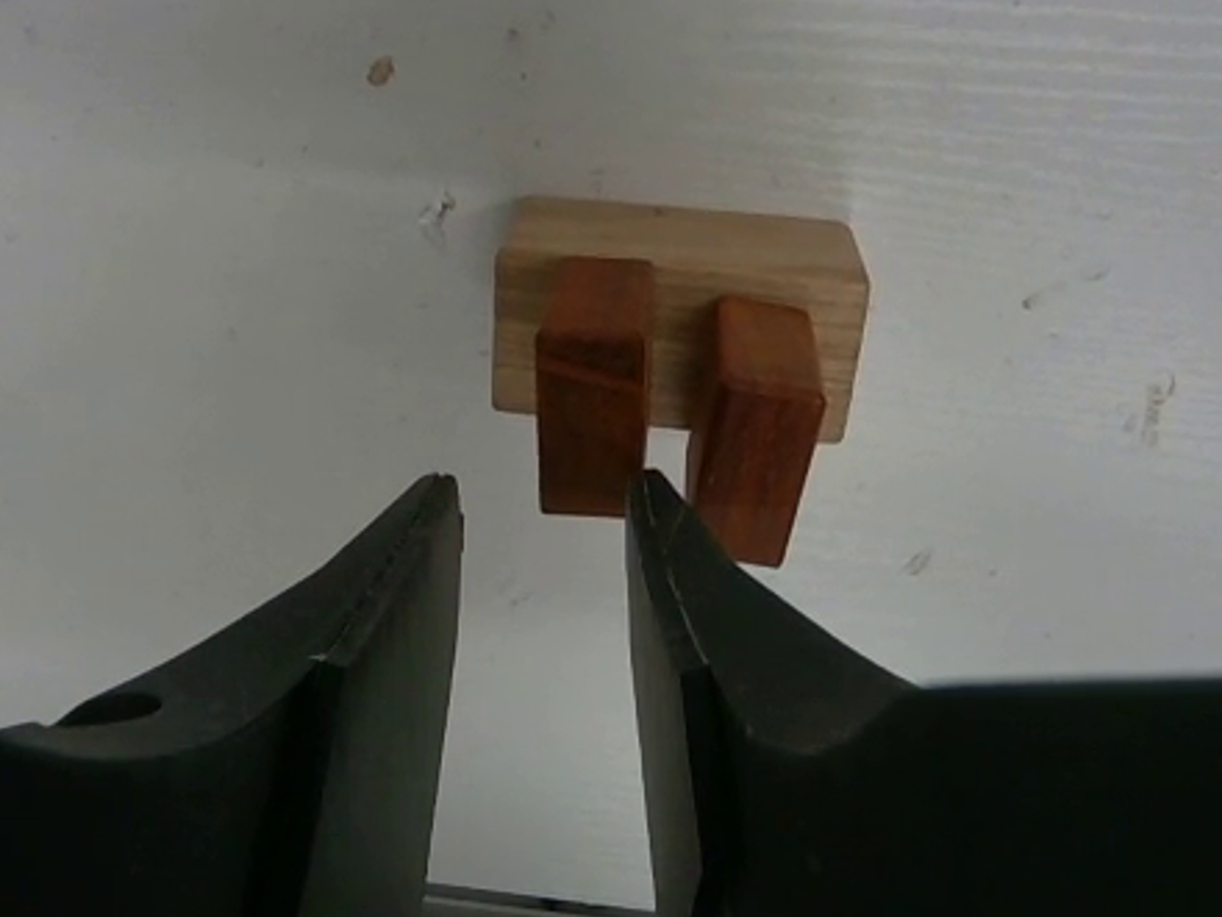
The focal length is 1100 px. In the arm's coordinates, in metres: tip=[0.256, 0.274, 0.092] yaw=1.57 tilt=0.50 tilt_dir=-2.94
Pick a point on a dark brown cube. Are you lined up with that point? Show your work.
Dark brown cube: at (595, 332)
Spot straight below the gripper: (548, 471)
Error right in the picture: about 0.006 m
Error up in the picture: about 0.021 m
Picture right, in the arm's axes = (cos(yaw), sin(yaw)) = (cos(1.57), sin(1.57)) = (0.001, 1.000)
Picture up, in the arm's axes = (-sin(yaw), cos(yaw)) = (-1.000, 0.001)
Move = error right * picture right + error up * picture up = 0.006 * (0.001, 1.000) + 0.021 * (-1.000, 0.001) = (-0.021, 0.006) m
Goal = tip + move = (0.256, 0.274) + (-0.021, 0.006) = (0.235, 0.280) m
Length of the move = sqrt((-0.021)^2 + 0.006^2) = 0.022 m
Lined up (within 0.02 m)? 0.022 >= 0.02, so no
